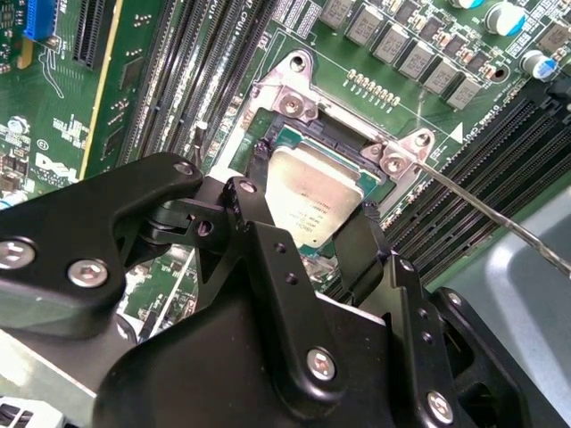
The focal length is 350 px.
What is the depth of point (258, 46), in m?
0.12
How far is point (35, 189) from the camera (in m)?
0.17
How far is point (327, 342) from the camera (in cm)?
6.8
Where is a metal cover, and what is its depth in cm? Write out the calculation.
Location: (314, 193)
Opposite edges: (269, 164), (343, 222)
Apparent span = sqrt((343 - 269)**2 + (222 - 164)**2) = 94 px
Actual span ~ 4.0 cm
Distance = focal length * actual span / apparent span = 350 * 4.0 / 94 = 14.9 cm
